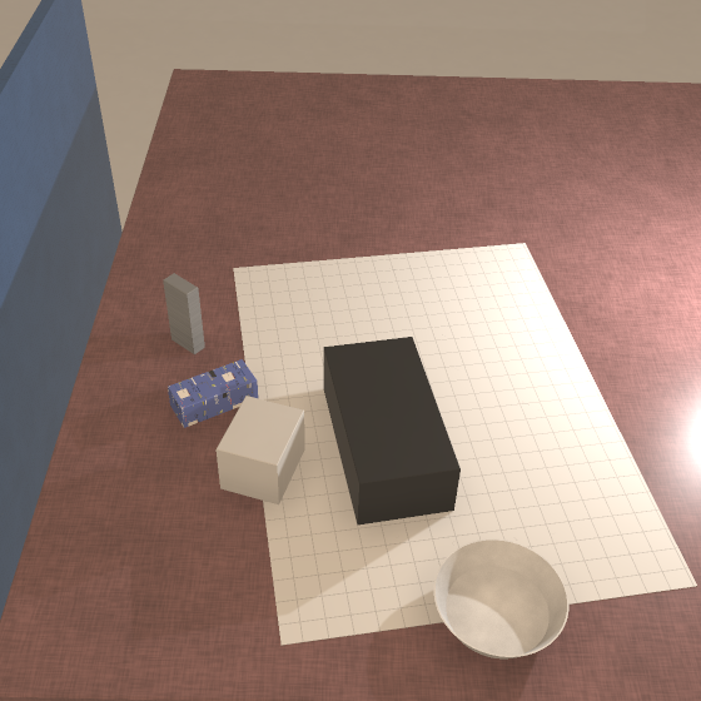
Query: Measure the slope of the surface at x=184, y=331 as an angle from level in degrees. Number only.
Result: 90
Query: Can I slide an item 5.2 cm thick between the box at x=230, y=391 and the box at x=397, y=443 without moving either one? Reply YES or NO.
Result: YES
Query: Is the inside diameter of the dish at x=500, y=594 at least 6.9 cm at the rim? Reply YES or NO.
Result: YES
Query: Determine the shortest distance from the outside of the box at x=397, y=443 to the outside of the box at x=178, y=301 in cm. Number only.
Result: 16.2
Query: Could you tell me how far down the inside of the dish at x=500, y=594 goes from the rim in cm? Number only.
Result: 2.6
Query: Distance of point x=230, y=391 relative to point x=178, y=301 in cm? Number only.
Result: 13.0
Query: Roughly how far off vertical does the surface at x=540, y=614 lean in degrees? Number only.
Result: 90
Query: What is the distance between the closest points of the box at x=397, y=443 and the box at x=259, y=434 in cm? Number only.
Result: 3.7
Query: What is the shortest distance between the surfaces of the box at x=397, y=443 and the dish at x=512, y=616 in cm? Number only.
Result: 5.8
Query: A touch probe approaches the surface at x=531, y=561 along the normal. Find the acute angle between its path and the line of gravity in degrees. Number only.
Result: 64
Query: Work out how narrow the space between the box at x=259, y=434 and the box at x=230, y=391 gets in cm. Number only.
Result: 4.4
